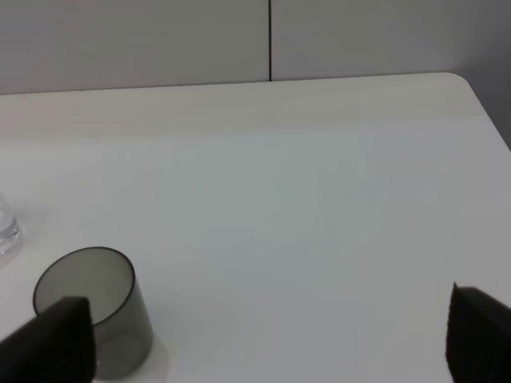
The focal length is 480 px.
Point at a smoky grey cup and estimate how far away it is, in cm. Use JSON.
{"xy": [99, 311], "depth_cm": 39.5}
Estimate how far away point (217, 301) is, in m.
0.438
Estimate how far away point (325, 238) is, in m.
0.484
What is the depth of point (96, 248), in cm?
35.7
